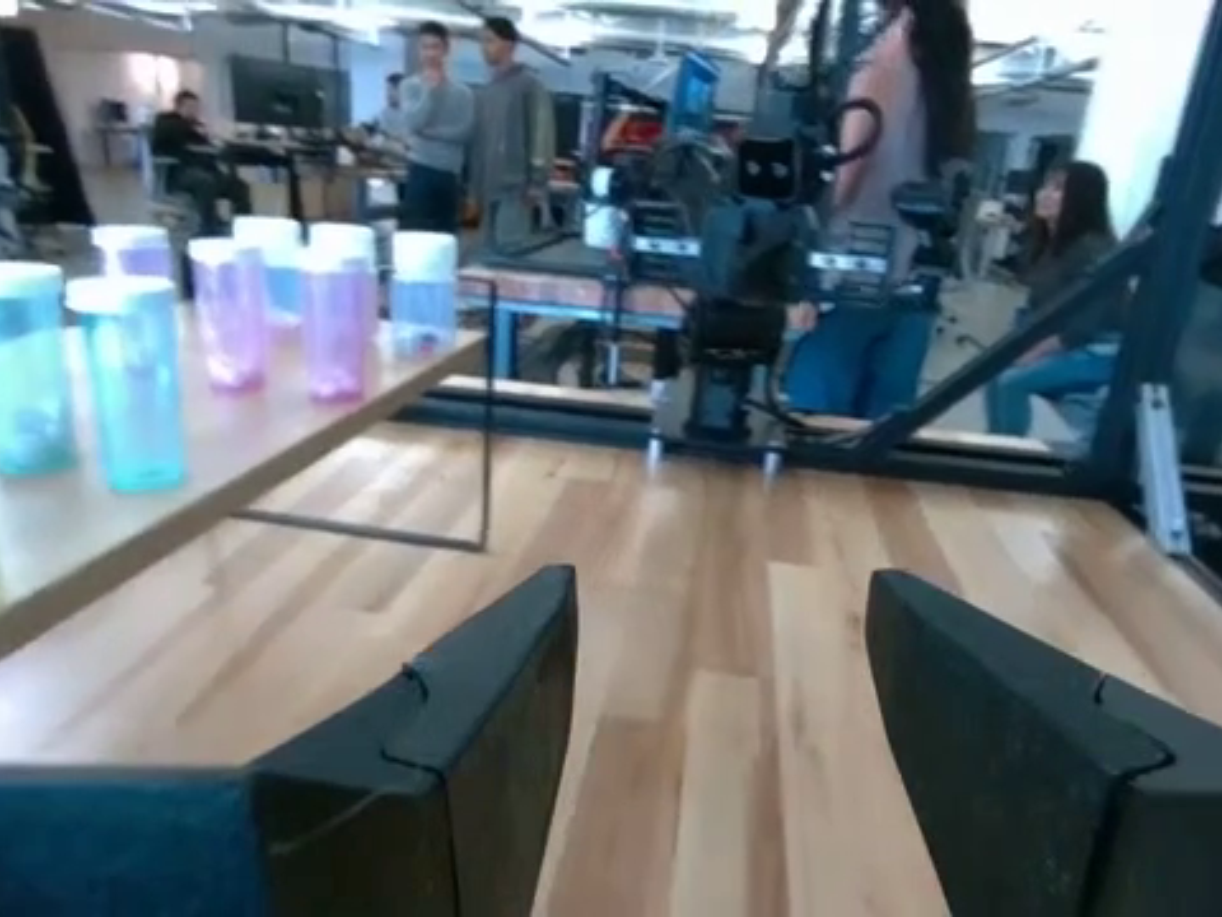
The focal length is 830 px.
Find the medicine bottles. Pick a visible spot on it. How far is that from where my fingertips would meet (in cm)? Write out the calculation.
Where the fingertips would meet: pixel (738, 609), depth ~ 11.0 cm
Medicine bottles: pixel (133, 383), depth ~ 24.2 cm
Ahead = object depth - fingertip depth = 24.2 - 11.0 = 13.2 cm
Right of the fingertips ~ -16.7 cm
Down from the fingertips ~ -4.3 cm
Straight-line distance = sqrt(ahead**2 + right**2 + down**2) = sqrt(13.2**2 + (-16.7)**2 + (-4.3)**2) = 21.7 cm
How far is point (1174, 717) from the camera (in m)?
0.07
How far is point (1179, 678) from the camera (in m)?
0.47
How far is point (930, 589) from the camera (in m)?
0.10
